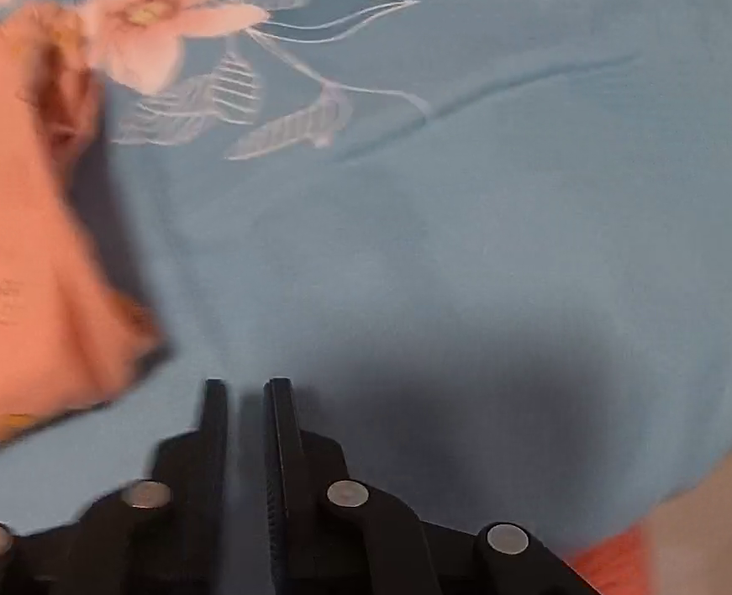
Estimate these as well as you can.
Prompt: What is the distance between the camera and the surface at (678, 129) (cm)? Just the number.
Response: 15.3

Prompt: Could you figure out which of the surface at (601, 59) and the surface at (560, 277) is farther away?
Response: surface at (601, 59)

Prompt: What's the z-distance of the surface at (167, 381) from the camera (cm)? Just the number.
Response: 13.2

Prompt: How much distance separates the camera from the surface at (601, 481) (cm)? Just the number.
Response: 11.7

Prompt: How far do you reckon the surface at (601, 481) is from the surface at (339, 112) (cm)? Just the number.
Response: 13.5

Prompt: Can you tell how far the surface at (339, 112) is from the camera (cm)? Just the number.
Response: 16.3

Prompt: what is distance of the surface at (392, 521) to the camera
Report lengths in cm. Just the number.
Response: 7.6

